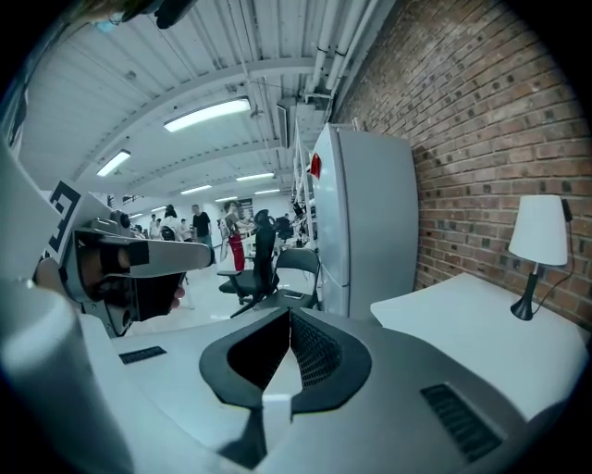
The distance from the camera to the surface at (393, 183) comes out to 0.6 metres.
The distance from the camera to the surface at (170, 182) is 3.3 metres.
From the look of it, the surface at (307, 302) is 1.0 metres from the camera.
Measured from the camera, the surface at (274, 164) sits behind the surface at (222, 296) by 1.4 metres.
Measured from the camera, the surface at (233, 138) is 2.4 metres away.
The distance from the camera to the surface at (289, 143) comes out to 2.5 metres.
